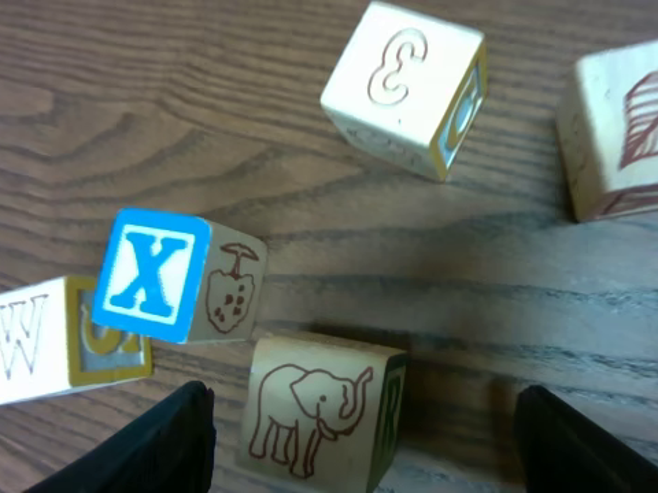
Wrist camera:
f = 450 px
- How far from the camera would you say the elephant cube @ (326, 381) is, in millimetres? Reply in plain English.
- The elephant cube @ (326, 381) sits 94 mm from the camera.
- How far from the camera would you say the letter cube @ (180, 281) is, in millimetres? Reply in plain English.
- The letter cube @ (180, 281) sits 107 mm from the camera.
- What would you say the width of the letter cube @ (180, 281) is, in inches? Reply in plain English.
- Measured across, the letter cube @ (180, 281) comes to 1.6 in.
